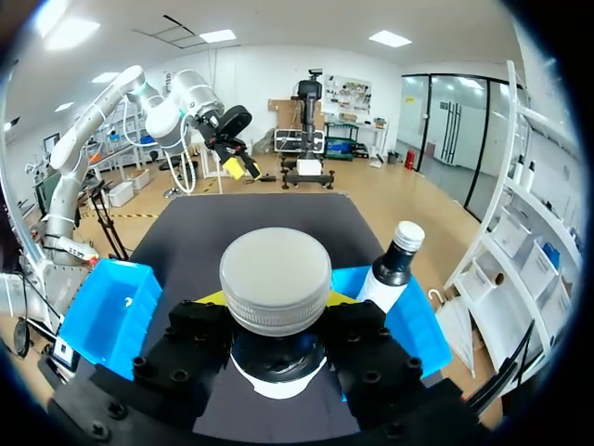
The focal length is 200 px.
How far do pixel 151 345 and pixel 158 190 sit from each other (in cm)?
284.4

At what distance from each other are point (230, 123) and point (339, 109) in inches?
166.20

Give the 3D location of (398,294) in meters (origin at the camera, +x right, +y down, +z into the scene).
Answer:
(0.160, 0.109, 0.232)

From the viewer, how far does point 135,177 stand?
2.44 m

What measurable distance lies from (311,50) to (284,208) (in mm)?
4225

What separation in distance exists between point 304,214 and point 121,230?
7.239 feet

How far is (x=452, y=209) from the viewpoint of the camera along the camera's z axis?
2.25 m

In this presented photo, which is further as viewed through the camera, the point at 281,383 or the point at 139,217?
the point at 139,217

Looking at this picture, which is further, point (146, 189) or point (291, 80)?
point (291, 80)

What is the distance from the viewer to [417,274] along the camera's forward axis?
132.9cm

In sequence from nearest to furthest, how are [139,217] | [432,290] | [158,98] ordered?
[158,98], [432,290], [139,217]

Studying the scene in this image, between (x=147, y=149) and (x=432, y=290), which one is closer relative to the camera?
(x=432, y=290)

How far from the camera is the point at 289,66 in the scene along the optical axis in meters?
3.20

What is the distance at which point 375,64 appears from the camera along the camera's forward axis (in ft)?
10.08

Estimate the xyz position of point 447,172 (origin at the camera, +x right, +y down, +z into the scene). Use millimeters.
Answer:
(2982, -834, 2636)

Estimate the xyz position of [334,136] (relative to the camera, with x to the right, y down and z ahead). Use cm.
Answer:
(105.2, -176.5, 391.4)

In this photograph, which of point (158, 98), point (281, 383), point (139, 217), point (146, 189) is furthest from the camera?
point (146, 189)

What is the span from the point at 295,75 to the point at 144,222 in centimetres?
382.3

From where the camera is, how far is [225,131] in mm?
387

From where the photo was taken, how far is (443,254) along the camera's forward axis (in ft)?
4.90

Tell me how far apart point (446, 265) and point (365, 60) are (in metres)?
4.27

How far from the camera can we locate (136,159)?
8.594ft

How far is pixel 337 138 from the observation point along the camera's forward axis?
378.5 centimetres
